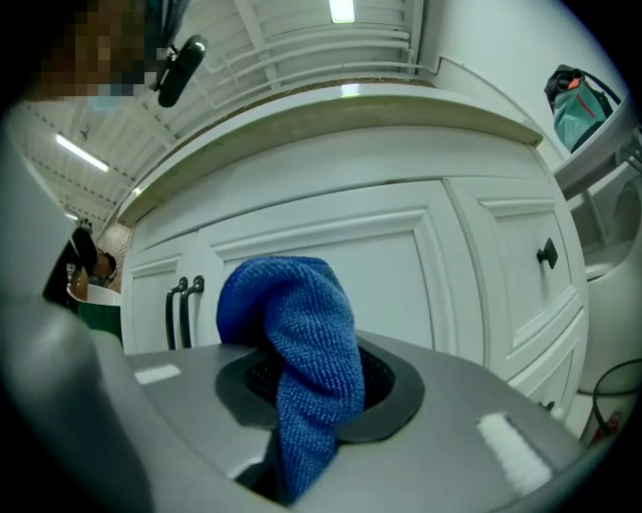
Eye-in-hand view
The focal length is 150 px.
* **the cloth at pixel x=298, y=342 vs the spot at pixel x=407, y=287 nearer:** The cloth at pixel x=298, y=342
* **the spot at pixel x=391, y=382 z distance from camera:** 2 inches
* **the spot at pixel x=408, y=235 to the spot at pixel x=213, y=157 straight line:** 10 inches
* **estimated depth of the spot at pixel x=408, y=235:** 5 inches
* **camera range to the spot at pixel x=213, y=157:** 6 inches
* **distance the spot at pixel x=309, y=147 to the cloth at pixel x=298, y=342:** 8 inches
* **direct distance the spot at pixel x=391, y=382–the spot at pixel x=274, y=235:** 5 inches
